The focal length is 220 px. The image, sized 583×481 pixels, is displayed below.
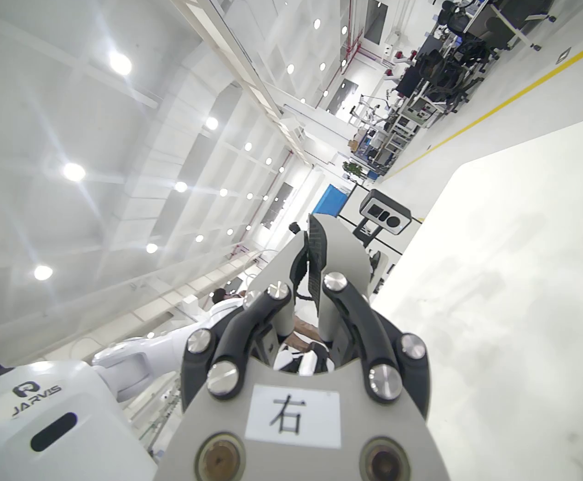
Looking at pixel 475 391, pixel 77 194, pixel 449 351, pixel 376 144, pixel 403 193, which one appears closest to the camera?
pixel 475 391

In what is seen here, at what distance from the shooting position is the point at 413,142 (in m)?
5.456

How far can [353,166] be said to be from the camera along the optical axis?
20.443 feet

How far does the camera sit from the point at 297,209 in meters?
6.595

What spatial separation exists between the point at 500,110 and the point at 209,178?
15.255 feet

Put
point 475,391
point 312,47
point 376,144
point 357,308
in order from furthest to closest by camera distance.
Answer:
point 376,144
point 312,47
point 475,391
point 357,308

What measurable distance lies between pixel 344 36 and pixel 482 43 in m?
4.200

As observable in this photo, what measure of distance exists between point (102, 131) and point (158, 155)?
76.7cm

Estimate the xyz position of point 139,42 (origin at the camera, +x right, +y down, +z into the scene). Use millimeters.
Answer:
(-1741, -2258, 2240)

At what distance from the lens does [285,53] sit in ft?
13.993

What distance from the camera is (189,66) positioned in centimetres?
281.2

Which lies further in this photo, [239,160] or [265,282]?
[239,160]

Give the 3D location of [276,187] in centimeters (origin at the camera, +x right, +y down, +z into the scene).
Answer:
(-37.8, -165.6, 666.2)

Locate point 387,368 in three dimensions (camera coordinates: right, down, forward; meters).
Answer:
(0.027, 0.036, 0.061)

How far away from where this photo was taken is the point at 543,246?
0.236 meters

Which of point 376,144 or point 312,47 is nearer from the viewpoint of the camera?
point 312,47

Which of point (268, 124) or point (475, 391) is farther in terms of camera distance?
point (268, 124)

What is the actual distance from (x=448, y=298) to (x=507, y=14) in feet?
11.492

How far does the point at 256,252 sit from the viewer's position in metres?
6.833

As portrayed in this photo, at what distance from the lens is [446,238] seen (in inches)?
17.69

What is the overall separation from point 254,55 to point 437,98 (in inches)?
133.82

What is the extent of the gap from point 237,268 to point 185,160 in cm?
382.7

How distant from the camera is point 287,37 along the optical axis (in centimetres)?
402.7
